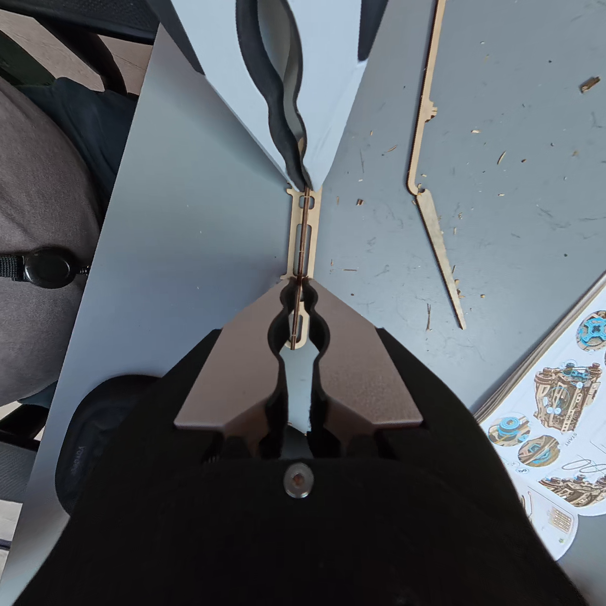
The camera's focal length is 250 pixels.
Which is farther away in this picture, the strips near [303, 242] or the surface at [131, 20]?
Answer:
the surface at [131, 20]
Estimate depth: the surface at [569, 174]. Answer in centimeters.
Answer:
about 15.5 cm
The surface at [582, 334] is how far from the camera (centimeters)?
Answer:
about 17.6 cm
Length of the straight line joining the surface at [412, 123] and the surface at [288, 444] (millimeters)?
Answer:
about 217 mm
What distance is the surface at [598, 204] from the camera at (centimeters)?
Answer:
about 16.0 cm
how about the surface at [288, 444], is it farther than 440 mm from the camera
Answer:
no
